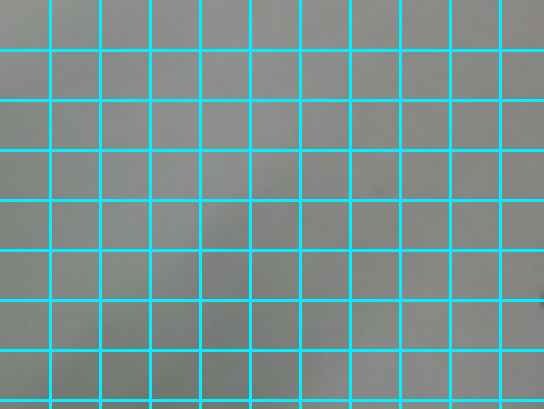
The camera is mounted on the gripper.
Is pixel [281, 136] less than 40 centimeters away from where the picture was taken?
yes
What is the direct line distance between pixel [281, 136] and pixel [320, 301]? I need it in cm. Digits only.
5.1
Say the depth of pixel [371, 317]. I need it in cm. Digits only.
19.0
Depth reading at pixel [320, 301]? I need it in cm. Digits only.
18.9
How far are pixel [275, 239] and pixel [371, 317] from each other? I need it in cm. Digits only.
3.1
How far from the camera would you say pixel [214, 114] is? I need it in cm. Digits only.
21.1
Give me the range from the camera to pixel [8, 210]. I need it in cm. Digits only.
18.6
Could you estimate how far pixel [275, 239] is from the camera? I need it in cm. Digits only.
19.5
